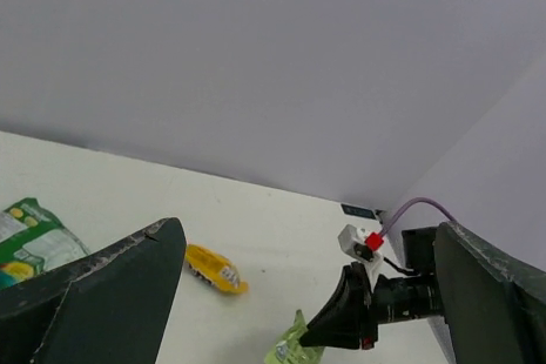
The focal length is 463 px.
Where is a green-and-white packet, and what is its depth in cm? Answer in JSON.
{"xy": [6, 243], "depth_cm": 54.8}
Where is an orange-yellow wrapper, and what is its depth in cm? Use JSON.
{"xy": [215, 268], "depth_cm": 71.6}
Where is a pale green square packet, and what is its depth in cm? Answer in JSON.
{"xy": [291, 356], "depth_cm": 61.1}
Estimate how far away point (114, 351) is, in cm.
10.3
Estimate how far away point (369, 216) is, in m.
1.144
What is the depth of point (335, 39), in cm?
76.9
